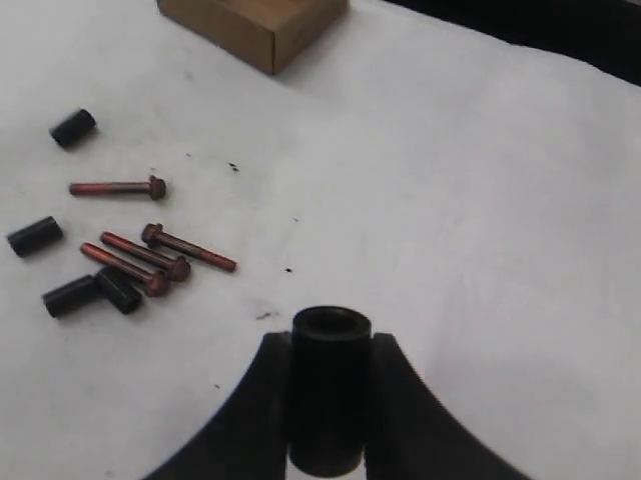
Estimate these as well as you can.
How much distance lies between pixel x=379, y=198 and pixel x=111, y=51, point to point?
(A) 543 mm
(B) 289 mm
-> B
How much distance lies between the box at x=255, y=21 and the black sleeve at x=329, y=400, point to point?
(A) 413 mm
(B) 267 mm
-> A
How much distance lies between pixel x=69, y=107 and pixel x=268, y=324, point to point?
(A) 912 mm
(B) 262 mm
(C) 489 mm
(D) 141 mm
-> B
